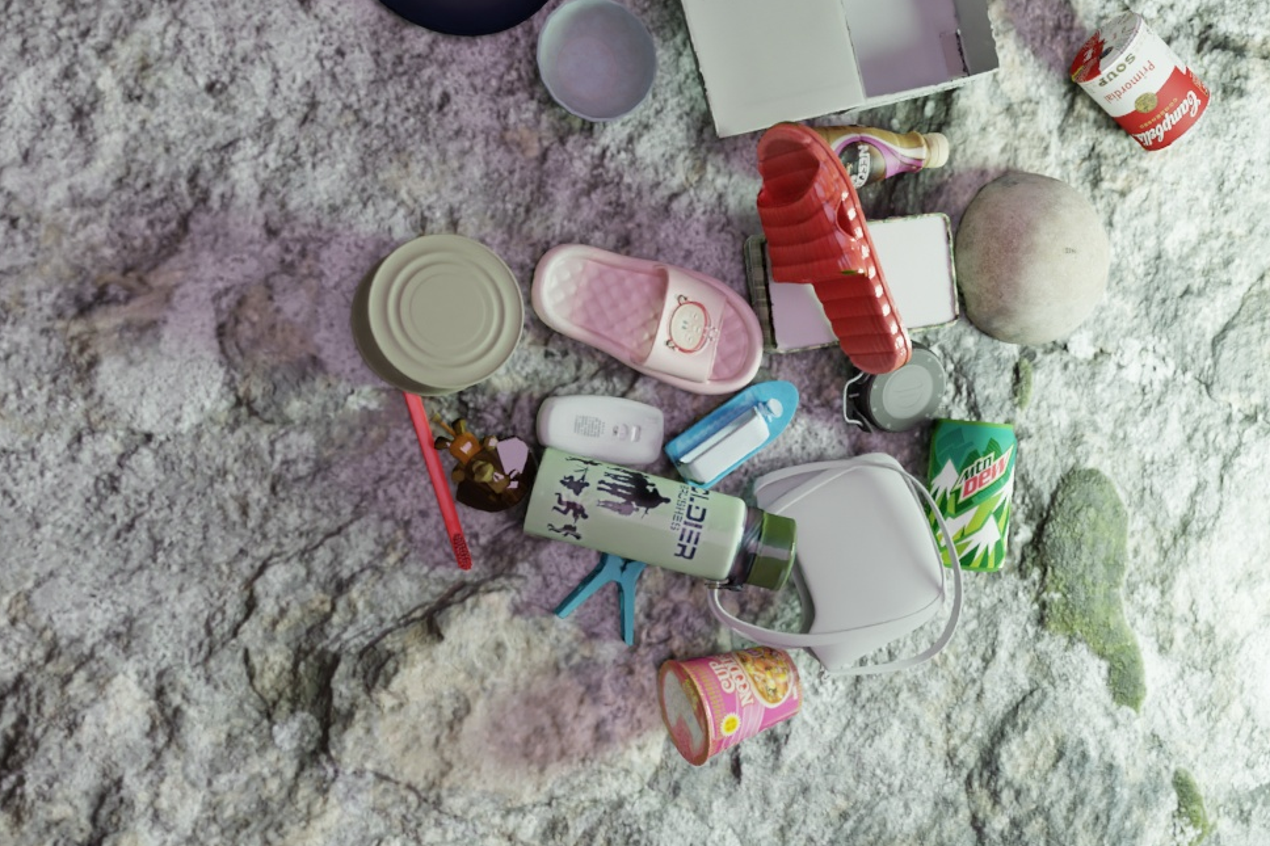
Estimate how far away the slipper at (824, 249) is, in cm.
104.9
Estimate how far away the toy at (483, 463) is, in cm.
101.6
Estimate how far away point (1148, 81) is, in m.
1.194
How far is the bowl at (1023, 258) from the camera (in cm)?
121.1
